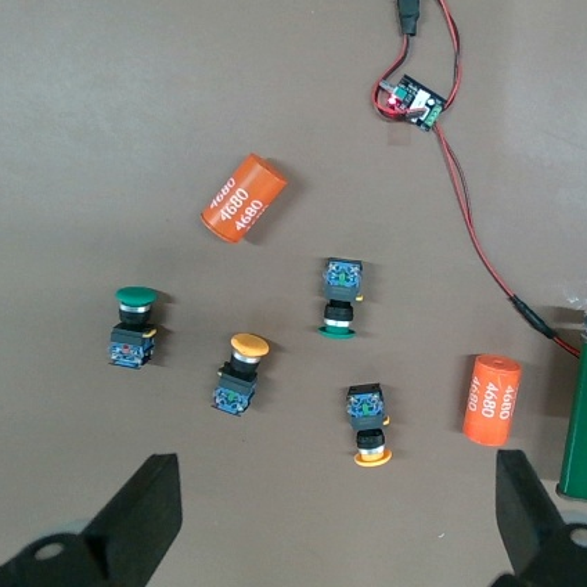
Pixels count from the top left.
[request] How deep is the yellow button at <249, 345> relative to the fingertips, in the gripper's pointing direction? Report lengths in cm. Format: JSON
[reply] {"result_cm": 37.4}
[request] How deep is the smooth round green-capped button at <136, 296> relative to the fingertips, in the gripper's pointing direction? Report lengths in cm. Format: JSON
[reply] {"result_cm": 37.4}
[request] How deep is the orange cylinder at <255, 184> relative to the fingertips, in the gripper's pointing direction? Report lengths in cm. Format: JSON
[reply] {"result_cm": 34.8}
[request] Is the yellow button at <249, 345> sitting left or right of the fingertips? Format: JSON
[reply] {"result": "left"}
[request] Find the left/right offset of the smooth round green-capped button at <136, 296> relative to the tips of the gripper. Report lengths in cm. Format: JSON Use signs: + is right.
[reply] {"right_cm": -23.1}
